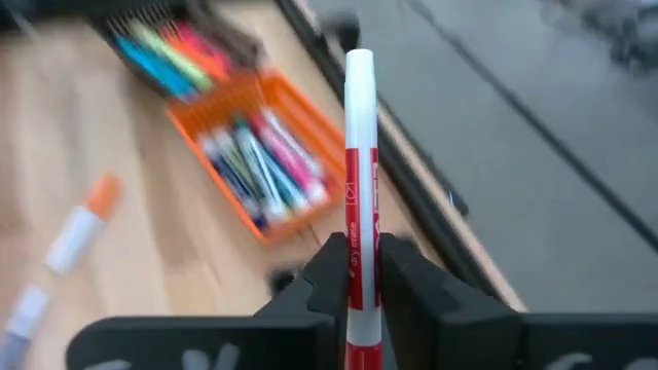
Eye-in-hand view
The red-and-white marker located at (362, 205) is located 1.6 cm from the end effector's fingertips.
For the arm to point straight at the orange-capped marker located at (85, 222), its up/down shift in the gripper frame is 7.0 cm down.
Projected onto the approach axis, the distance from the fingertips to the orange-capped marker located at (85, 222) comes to 15.2 cm.
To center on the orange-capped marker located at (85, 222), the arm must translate left.
